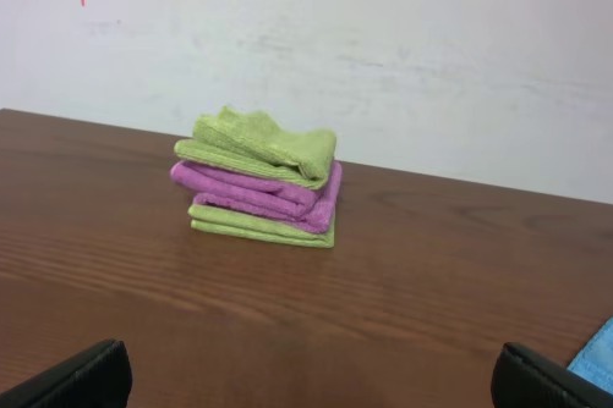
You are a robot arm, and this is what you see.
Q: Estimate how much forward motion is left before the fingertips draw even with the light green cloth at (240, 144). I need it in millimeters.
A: 311 millimeters
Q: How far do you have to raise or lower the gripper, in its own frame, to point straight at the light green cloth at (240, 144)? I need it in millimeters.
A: 32 millimeters down
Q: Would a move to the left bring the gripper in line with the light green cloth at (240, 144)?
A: Yes
